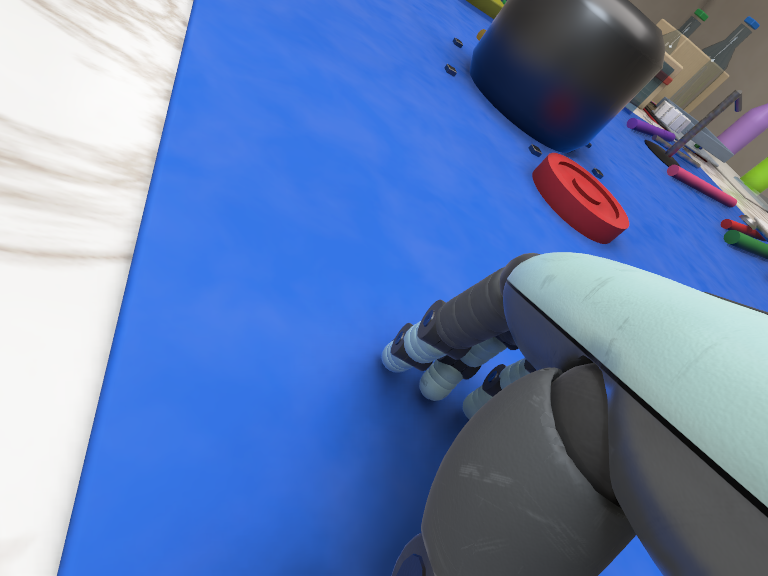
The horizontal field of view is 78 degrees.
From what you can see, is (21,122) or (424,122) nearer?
(21,122)

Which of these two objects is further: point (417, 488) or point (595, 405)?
point (417, 488)

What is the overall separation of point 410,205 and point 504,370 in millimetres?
152

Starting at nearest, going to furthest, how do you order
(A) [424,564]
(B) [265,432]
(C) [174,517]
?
(A) [424,564]
(C) [174,517]
(B) [265,432]

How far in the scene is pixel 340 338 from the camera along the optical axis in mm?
208

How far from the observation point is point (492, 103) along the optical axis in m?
0.56

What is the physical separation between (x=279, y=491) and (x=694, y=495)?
129 mm

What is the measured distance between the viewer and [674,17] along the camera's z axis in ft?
9.46

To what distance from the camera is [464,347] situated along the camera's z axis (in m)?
0.16

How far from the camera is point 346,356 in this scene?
20.3 cm

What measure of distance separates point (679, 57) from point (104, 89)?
1.86m

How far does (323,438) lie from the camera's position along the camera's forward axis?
17.3 centimetres

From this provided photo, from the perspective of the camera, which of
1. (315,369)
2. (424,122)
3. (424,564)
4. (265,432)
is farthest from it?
(424,122)

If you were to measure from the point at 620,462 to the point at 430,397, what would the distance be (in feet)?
0.47

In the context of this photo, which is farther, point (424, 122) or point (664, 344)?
point (424, 122)

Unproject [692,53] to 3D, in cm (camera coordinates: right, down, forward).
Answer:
(101.6, -77.2, 157.3)

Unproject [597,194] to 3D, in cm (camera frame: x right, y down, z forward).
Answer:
(21.5, -9.4, 48.1)

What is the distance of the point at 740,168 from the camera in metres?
2.48

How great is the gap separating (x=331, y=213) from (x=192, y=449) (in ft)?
0.49

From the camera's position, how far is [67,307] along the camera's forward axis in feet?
0.53

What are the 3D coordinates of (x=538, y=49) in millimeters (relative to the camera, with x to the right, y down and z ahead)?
(165, -254, 509)

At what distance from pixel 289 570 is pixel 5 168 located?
7.03 inches

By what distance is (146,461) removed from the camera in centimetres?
13.8
